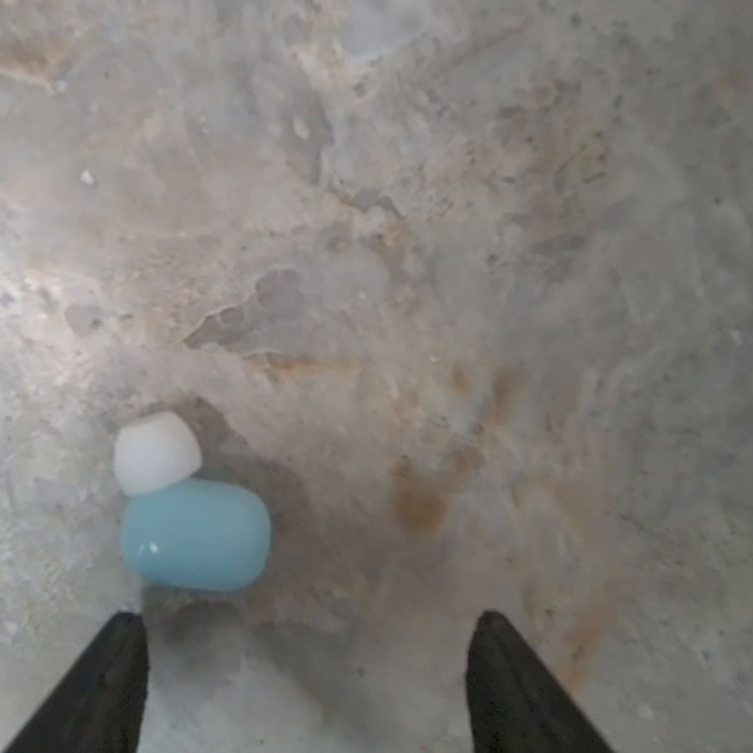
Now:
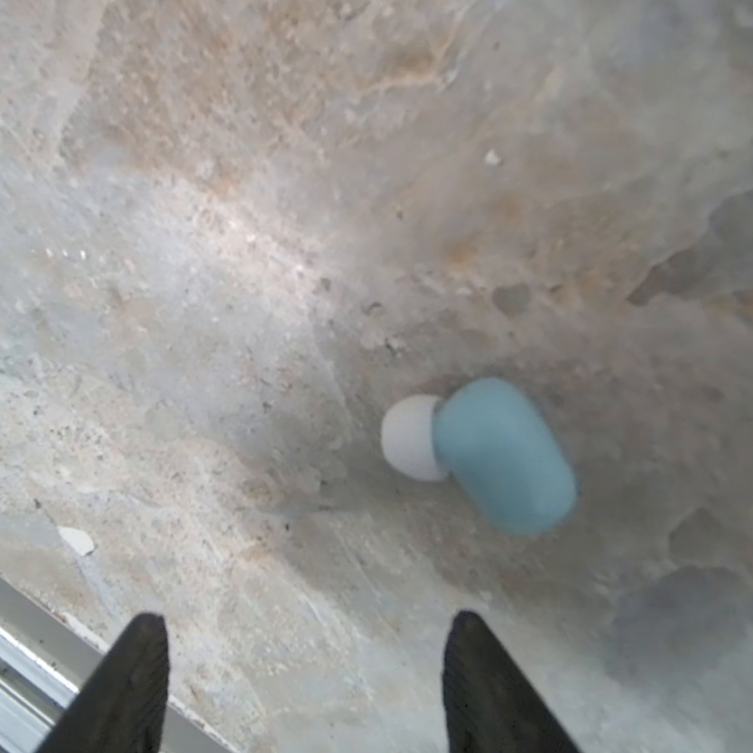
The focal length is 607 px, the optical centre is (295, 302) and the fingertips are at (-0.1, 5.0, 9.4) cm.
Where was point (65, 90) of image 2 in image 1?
out of view
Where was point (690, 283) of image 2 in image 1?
[234, 337]
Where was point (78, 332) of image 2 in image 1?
out of view
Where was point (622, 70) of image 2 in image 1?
[207, 137]
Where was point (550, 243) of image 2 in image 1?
[126, 273]
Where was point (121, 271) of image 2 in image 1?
out of view
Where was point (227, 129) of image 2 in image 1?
out of view
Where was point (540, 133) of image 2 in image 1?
[133, 168]
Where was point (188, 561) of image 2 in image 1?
out of view
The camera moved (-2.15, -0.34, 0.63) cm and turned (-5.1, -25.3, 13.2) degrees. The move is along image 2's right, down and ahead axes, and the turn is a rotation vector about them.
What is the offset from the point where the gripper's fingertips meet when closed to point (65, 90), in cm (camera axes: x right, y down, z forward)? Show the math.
Match in image 1: out of view, so can't triangulate
Depth by eye: about 10.0 cm
Right of the camera: about -3.8 cm
Down from the camera: about -3.3 cm
Offset = (right, down, depth) - fingertips = (-3.8, -3.3, 10.0) - (-0.1, 5.0, 9.4) = (-3.7, -8.3, 0.6) cm
Between the fingers? no
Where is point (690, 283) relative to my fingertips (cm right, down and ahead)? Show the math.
Match in image 1: (234, 337)
Lens distortion: small
Without the rotation = (234, 337) rotated by (5.1, 25.3, -13.2) degrees = (512, 264)
Parallax in x = 512 - 690 = -178 px
Pixels from centre = 512 - 295 = 217 px
Depth = (focal length * move right - pixels from centre * move ahead) / parallax = (607 * (-2.15) - 217 * 0.63) / (-178) = (-1305.05 - 136.71) / (-178) = -1441.76 / (-178) = 8.1 cm
Right of the camera = (x - centre x) * depth / focal length = (690 - 295) * 8.1 / 607 = 5.3 cm
Down from the camera = (y - centre y) * depth / focal length = (283 - 302) * 8.1 / 607 = -0.3 cm
Offset = (right, down, depth) - fingertips = (5.3, -0.3, 8.1) - (-0.1, 5.0, 9.4) = (5.4, -5.3, -1.3) cm
Between the fingers? no
